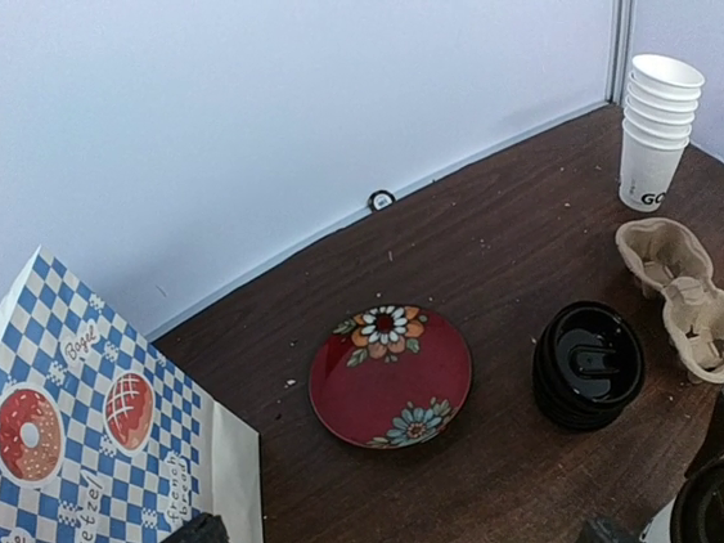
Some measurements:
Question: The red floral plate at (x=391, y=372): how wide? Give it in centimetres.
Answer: 15.3 centimetres

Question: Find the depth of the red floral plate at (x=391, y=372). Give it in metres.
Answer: 0.418 metres

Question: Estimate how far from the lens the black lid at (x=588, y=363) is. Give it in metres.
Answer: 0.316 metres

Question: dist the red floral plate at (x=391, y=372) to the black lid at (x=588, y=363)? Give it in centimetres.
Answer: 18.6 centimetres

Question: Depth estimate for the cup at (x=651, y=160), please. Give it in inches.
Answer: 17.2 inches

